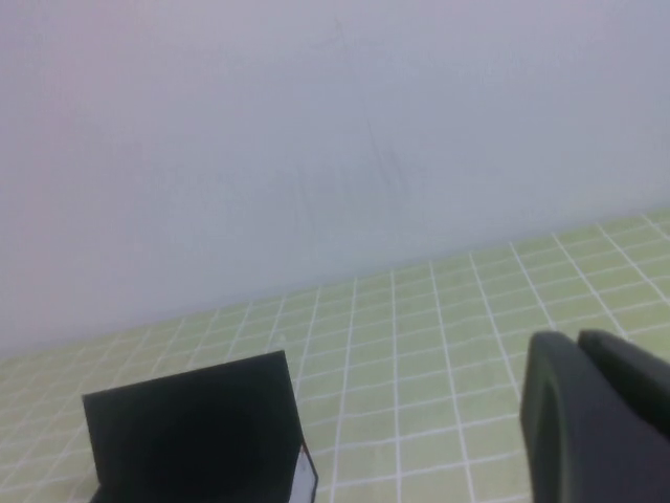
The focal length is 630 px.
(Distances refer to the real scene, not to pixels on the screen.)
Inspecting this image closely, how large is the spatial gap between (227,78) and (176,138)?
104mm

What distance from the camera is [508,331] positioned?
0.625 meters

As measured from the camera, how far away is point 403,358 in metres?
0.638

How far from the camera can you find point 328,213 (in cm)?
82.1

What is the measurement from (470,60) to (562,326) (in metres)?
0.320

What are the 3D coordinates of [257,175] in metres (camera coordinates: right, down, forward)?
(-0.097, -0.115, 0.810)

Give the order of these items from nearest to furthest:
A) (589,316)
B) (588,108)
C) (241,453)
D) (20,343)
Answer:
(241,453)
(589,316)
(588,108)
(20,343)

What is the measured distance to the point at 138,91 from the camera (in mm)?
789

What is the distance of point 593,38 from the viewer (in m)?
0.704

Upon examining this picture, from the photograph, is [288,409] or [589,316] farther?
[589,316]

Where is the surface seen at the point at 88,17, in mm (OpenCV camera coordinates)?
(-292, -296, 765)

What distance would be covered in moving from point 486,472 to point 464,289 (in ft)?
1.004

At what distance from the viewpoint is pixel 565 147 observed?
2.478 ft

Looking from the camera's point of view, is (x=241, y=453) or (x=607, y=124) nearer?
(x=241, y=453)

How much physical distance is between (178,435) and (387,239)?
42.5 centimetres

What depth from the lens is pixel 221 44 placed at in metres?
0.754

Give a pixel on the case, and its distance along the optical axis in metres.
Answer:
[194, 434], 0.482 metres

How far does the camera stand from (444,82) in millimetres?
736
